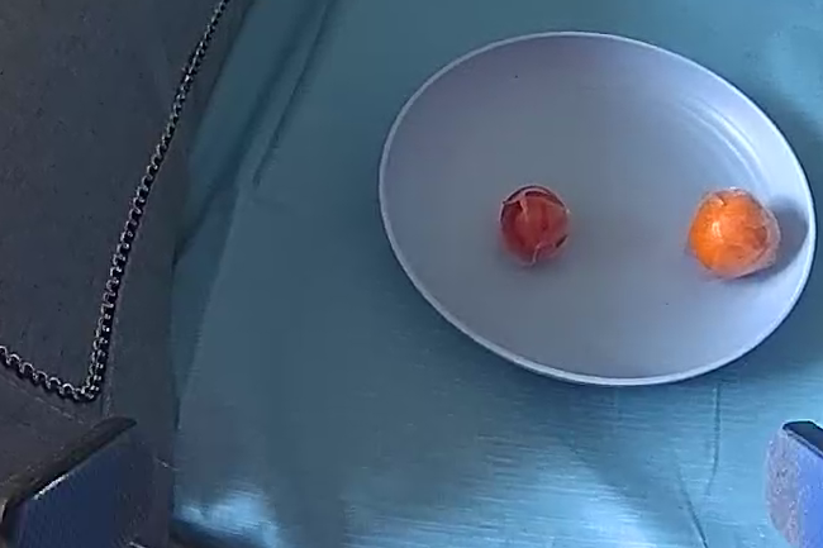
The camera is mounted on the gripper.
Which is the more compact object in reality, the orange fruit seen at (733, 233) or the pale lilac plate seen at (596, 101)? the orange fruit
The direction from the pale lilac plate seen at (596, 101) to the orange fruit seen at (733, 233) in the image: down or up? down
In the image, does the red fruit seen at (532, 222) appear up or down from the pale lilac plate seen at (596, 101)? down
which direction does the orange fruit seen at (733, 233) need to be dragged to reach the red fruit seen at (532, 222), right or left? left
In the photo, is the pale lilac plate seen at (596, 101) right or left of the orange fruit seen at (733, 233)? left
